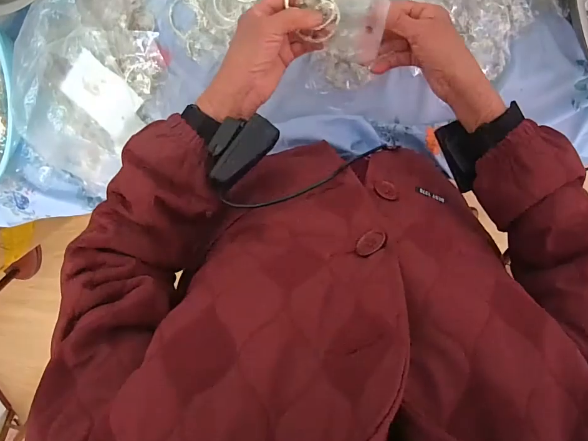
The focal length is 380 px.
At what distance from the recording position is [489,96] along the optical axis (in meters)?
0.28

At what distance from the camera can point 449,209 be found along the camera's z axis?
1.065ft

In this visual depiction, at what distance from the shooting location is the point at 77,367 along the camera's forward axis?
0.674ft

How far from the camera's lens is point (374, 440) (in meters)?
0.11

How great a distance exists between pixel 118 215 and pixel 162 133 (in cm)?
8.2

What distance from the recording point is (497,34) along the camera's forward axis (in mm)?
409

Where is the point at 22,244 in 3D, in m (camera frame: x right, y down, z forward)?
(-0.831, 0.084, 0.957)

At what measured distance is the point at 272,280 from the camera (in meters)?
0.23

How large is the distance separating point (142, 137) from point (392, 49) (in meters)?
0.25

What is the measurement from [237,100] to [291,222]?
0.12 metres

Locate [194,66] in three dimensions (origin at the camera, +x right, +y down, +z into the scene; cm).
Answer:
(-13.5, -20.7, 47.8)

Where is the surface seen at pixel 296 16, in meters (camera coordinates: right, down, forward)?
(0.003, -0.186, 0.314)

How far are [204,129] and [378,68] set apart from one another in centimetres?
18.1

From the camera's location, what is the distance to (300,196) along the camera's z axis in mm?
315

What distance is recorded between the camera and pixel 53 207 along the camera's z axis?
23.69 inches

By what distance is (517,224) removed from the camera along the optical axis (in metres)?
0.28

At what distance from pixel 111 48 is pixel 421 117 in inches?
17.28
